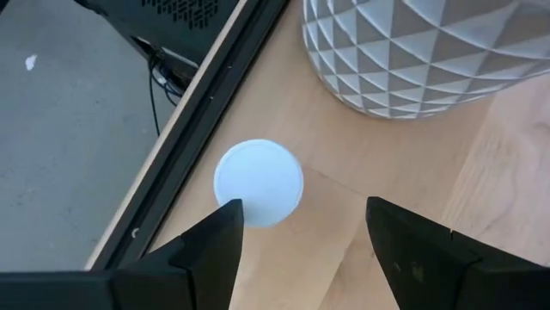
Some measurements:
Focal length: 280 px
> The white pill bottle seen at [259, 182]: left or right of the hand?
left
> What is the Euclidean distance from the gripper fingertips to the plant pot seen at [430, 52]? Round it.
0.07 m
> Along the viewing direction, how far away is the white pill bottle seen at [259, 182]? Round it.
0.11 m
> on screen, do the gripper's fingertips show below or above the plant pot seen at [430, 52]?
below
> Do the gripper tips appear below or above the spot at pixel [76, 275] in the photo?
above
